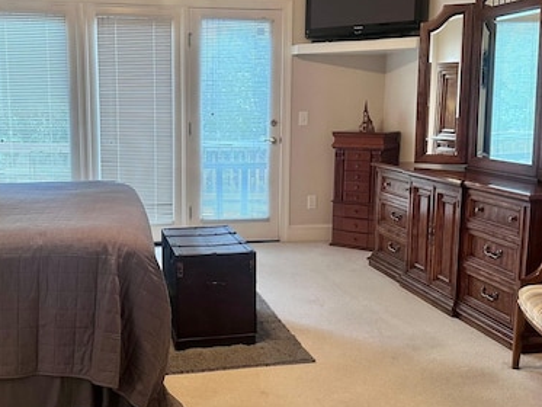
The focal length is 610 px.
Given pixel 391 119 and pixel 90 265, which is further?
pixel 391 119

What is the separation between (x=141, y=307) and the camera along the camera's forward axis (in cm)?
229

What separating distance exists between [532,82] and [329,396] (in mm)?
2074

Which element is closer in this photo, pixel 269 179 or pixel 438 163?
pixel 438 163

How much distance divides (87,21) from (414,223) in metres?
2.93

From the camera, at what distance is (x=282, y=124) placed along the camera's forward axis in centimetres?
526

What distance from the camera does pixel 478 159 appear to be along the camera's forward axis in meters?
3.91

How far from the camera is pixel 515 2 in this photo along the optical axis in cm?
356

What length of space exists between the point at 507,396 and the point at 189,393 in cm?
134

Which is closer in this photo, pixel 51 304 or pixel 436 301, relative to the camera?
pixel 51 304

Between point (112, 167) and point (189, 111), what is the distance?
0.80m

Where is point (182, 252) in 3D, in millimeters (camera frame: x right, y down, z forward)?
(-440, 240, 2970)

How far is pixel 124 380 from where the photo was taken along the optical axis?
232 centimetres

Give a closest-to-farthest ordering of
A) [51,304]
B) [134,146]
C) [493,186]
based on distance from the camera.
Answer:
[51,304], [493,186], [134,146]

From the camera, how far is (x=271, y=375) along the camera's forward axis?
2.77m

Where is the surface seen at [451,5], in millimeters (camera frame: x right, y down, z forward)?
(1216, -1350, 4213)

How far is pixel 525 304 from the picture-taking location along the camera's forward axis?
108 inches

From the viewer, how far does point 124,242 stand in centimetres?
230

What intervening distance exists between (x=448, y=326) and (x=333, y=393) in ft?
3.61

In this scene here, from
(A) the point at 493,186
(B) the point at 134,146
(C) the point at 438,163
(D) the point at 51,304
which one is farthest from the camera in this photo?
(B) the point at 134,146

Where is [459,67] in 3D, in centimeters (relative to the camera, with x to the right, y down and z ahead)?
(119, -87, 396)

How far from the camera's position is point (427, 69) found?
430 centimetres

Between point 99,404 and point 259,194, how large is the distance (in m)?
3.14
